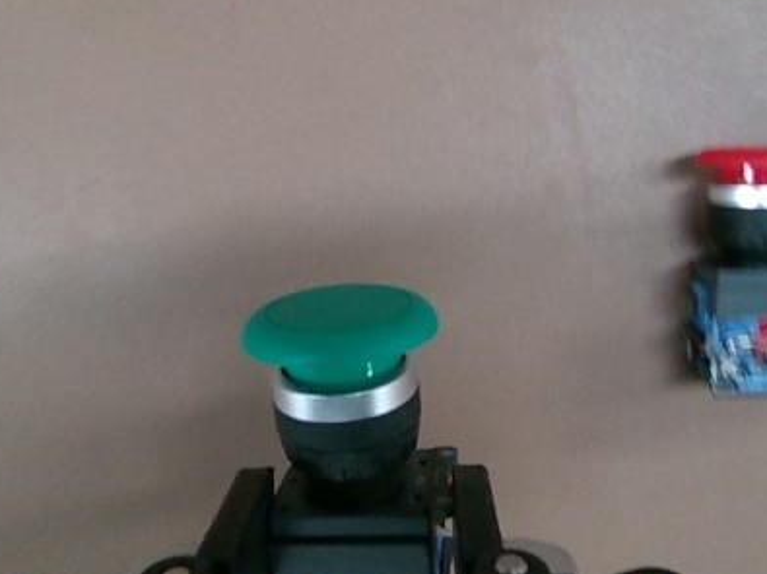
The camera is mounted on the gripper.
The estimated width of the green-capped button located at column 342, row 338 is 3.6cm.
